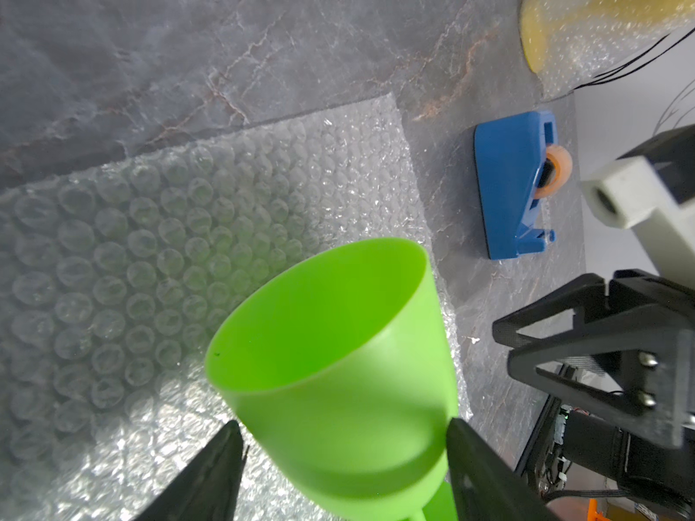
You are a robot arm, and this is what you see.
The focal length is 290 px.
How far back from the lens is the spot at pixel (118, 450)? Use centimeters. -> approx. 10.0cm
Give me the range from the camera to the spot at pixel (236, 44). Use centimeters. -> approx. 12.4cm
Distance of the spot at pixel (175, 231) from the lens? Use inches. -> approx. 4.3in
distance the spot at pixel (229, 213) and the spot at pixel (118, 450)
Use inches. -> approx. 3.5in
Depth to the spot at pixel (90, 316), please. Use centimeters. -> approx. 9.5cm
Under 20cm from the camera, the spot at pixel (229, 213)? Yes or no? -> yes
